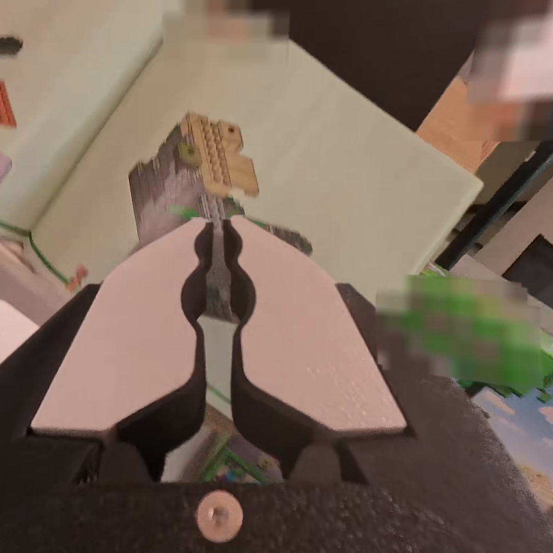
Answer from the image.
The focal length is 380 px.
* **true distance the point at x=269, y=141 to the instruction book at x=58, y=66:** 12.3 cm
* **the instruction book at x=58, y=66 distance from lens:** 18.5 cm
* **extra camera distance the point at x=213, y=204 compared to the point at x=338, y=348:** 11.3 cm
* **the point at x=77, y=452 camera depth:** 5.9 cm
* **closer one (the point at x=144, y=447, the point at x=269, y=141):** the point at x=144, y=447
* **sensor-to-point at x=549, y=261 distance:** 230.4 cm
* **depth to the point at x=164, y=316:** 8.4 cm
